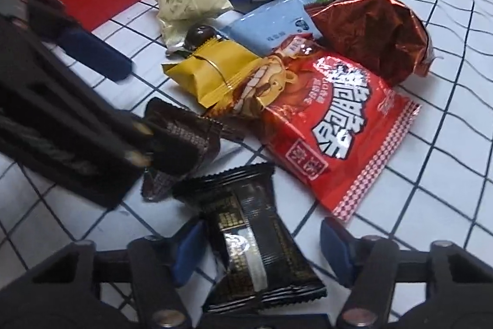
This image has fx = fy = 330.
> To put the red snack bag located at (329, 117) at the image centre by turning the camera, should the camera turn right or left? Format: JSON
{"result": "right"}
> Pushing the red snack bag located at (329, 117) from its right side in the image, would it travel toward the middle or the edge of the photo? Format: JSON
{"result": "the middle"}
